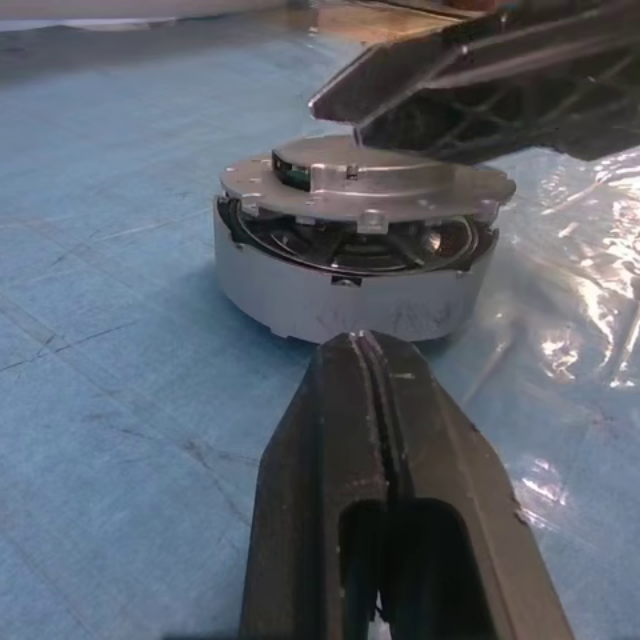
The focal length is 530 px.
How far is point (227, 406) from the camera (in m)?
0.143
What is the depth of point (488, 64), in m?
0.111
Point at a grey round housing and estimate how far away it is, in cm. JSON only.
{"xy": [339, 236], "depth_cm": 14.3}
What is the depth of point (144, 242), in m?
0.212
